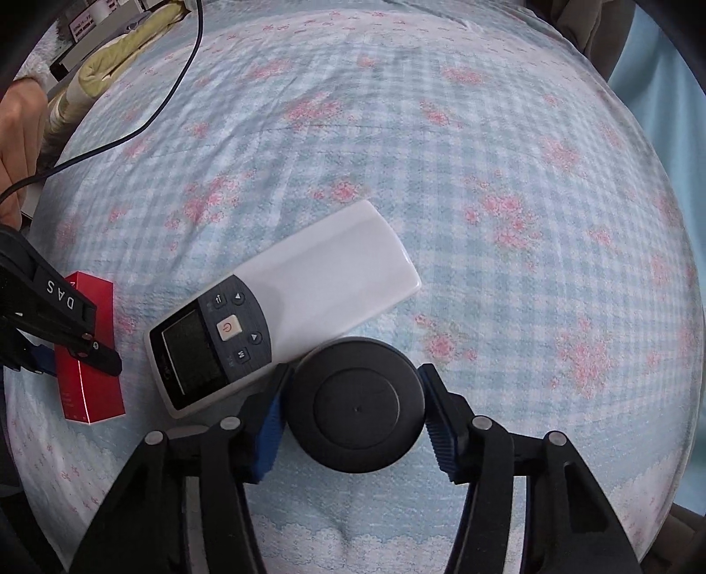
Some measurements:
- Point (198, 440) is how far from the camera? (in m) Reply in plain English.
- The z-distance from the camera to point (198, 440) is 0.066 m.
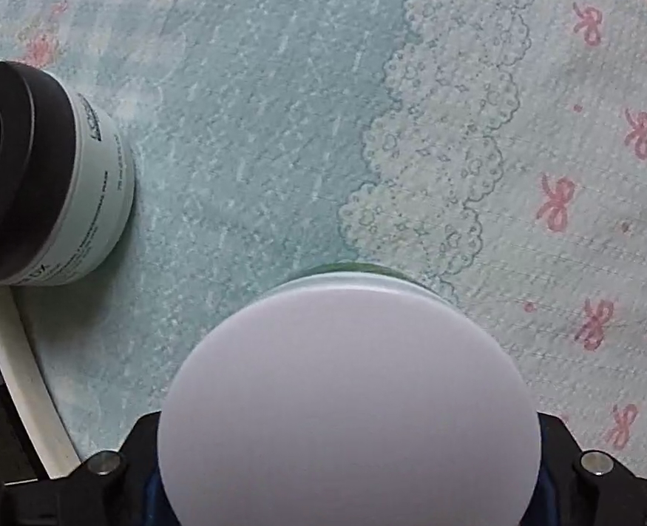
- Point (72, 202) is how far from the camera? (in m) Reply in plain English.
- The z-distance from the camera to point (72, 202) is 0.089 m.
